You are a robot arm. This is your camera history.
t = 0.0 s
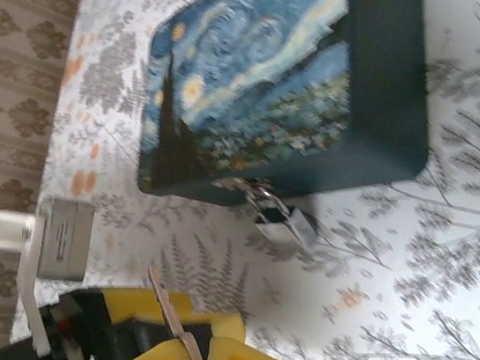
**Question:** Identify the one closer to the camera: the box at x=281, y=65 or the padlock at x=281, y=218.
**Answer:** box

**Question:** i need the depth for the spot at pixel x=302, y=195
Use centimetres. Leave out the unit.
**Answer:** 29.6

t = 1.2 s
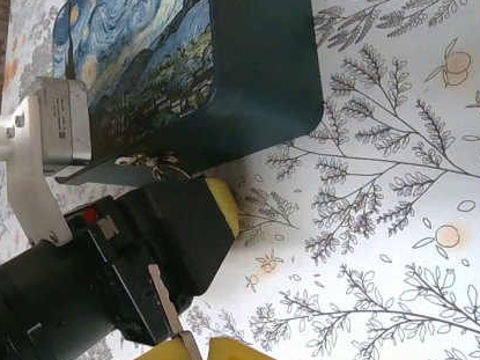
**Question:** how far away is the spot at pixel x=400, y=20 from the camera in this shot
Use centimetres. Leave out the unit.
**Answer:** 21.1

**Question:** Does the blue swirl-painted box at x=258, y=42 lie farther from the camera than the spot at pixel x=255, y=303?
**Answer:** No

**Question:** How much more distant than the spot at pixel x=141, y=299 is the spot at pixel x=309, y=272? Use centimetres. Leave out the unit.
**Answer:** 4.6

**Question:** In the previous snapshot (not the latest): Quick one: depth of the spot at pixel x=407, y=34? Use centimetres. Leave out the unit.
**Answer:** 24.6

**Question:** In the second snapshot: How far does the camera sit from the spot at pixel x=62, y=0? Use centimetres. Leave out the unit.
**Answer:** 52.1

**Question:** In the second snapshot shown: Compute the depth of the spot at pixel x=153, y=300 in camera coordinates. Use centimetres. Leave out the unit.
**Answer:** 18.9

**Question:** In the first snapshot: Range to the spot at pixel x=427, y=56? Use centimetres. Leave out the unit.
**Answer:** 25.9

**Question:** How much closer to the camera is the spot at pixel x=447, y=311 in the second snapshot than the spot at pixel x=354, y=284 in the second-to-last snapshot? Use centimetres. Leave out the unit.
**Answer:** 7.7

